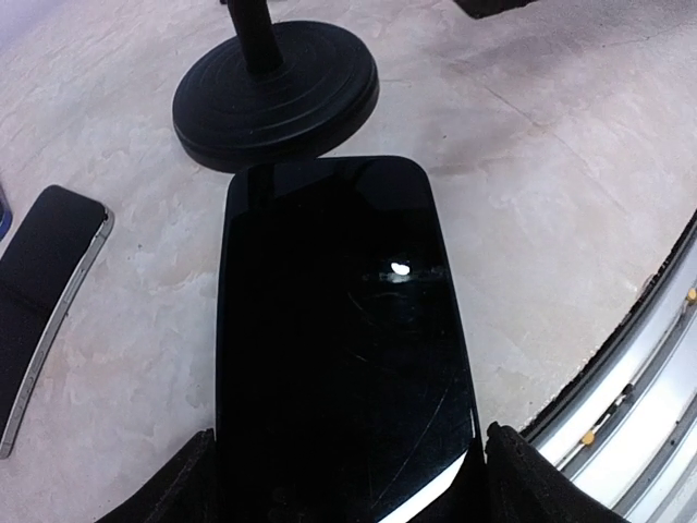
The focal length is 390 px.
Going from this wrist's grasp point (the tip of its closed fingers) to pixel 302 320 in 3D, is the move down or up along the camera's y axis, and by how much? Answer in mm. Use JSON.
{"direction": "up", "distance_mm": 34}

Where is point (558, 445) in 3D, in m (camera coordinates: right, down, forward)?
(0.072, 0.063, 0.109)

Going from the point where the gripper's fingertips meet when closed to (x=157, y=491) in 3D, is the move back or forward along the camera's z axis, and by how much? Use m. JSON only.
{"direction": "back", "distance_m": 0.032}

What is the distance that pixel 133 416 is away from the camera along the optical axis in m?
0.13

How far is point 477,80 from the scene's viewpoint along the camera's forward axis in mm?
185

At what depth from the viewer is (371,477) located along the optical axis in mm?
87

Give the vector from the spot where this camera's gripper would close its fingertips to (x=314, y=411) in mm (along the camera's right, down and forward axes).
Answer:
(-10, -12, 1)

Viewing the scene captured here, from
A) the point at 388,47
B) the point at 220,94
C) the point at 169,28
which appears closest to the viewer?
the point at 220,94

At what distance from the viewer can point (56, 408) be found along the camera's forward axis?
129 mm

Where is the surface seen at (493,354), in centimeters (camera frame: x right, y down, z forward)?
(5.0, 3.2, 12.6)

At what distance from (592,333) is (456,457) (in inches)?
3.03

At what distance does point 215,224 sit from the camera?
0.523 ft

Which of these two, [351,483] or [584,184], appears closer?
[351,483]

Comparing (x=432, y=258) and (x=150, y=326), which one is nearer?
(x=432, y=258)

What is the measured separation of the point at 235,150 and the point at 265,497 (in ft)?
0.44

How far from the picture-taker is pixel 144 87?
0.21 m

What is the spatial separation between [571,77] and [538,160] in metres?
0.08

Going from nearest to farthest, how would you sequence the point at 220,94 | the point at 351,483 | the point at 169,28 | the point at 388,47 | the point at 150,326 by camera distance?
the point at 351,483, the point at 150,326, the point at 220,94, the point at 388,47, the point at 169,28

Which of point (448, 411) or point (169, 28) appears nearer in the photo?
point (448, 411)

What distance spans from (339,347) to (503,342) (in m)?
0.06

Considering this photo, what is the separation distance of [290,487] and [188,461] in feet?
0.09

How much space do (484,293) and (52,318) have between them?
7.37 inches

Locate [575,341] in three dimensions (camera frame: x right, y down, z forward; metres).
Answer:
(0.084, 0.029, 0.124)

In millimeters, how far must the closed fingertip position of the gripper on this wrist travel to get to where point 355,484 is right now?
10

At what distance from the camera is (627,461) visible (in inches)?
3.97

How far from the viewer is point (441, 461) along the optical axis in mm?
88

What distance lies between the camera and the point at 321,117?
0.524ft
